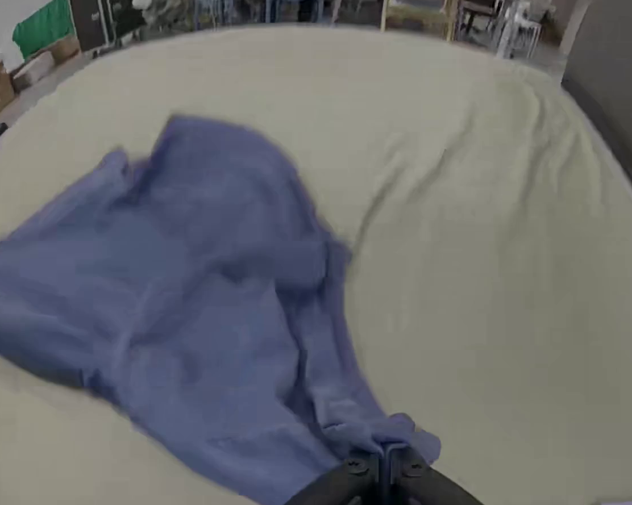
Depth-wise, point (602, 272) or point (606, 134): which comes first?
Point (602, 272).
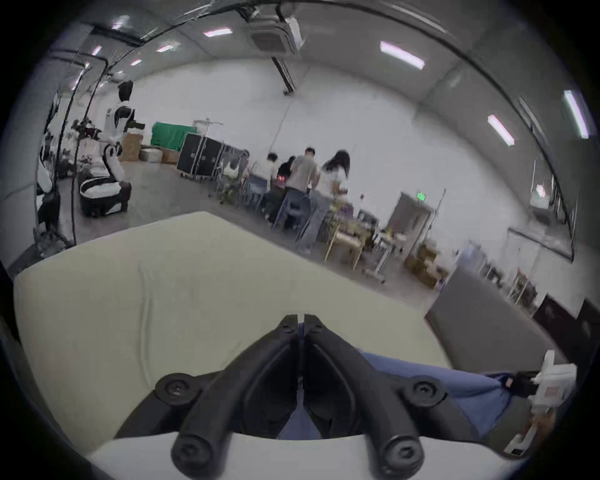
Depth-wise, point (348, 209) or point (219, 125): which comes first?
Point (348, 209).
